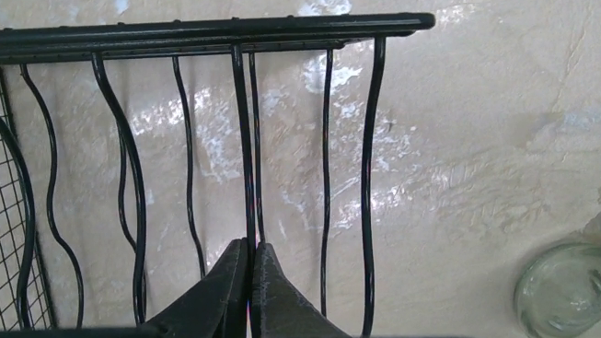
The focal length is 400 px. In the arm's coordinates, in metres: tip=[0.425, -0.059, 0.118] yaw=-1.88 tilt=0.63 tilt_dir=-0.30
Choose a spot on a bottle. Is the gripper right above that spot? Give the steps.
Bottle: at (585, 292)
Going straight down, the gripper lands at: (260, 186)
Gap right in the picture ≈ 0.228 m
Gap up in the picture ≈ -0.076 m
Picture right, in the arm's axes = (cos(yaw), sin(yaw)) = (cos(-1.88), sin(-1.88)) = (-0.304, -0.953)
Picture up, in the arm's axes = (-sin(yaw), cos(yaw)) = (0.953, -0.304)
Move = gap right × picture right + gap up × picture up = 0.228 × (-0.304, -0.953) + (-0.076) × (0.953, -0.304) = (-0.142, -0.194) m
Target = tip + move = (0.425, -0.059) + (-0.142, -0.194) = (0.283, -0.253) m
Length of the move = √((-0.142)² + (-0.194)²) = 0.240 m
Lined up (within 0.02 m)? 0.240 ≥ 0.02, so no
